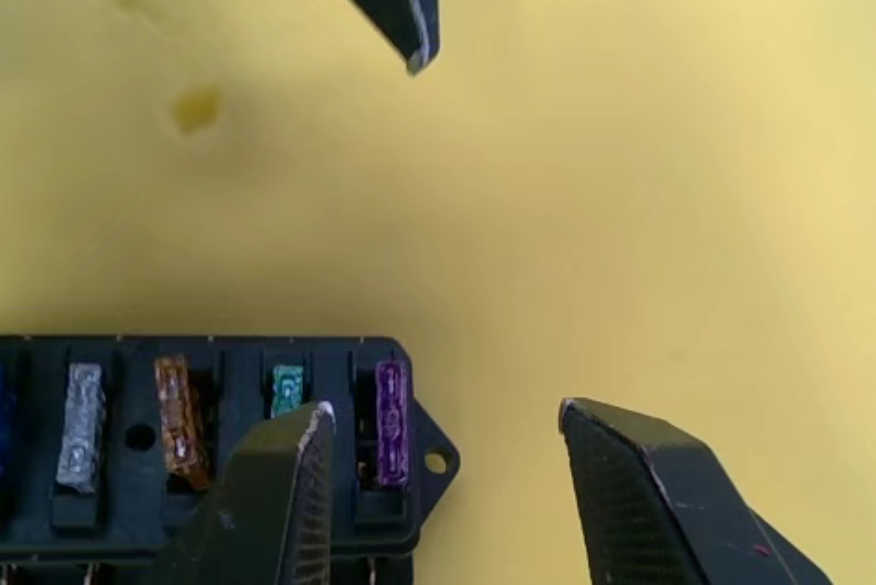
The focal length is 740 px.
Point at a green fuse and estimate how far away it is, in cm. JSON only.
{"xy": [286, 376], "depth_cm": 12.7}
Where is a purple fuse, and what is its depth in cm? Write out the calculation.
Position in the image: (390, 370)
Opposite edges: (391, 361), (391, 485)
Apparent size = 485 - 361 = 124 px
True size ~ 2.2 cm
Distance = focal length * true size / apparent size = 740 * 2.2 / 124 = 13.1 cm
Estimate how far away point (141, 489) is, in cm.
12.3
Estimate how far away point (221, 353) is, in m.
0.13
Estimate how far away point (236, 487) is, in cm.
7.4
